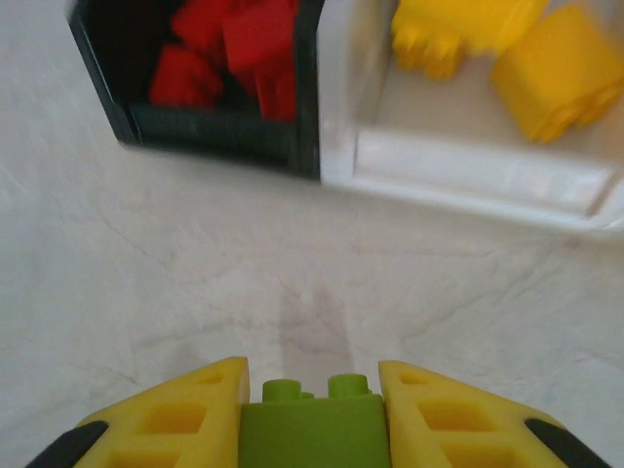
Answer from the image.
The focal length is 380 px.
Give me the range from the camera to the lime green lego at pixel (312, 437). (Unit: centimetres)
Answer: 7.7 cm
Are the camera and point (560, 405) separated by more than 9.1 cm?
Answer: yes
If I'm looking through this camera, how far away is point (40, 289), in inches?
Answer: 9.8 in
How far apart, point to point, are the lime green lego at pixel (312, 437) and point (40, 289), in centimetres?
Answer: 24.6 cm
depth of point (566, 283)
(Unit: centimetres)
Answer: 16.6 cm
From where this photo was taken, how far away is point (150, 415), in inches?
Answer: 2.6 in
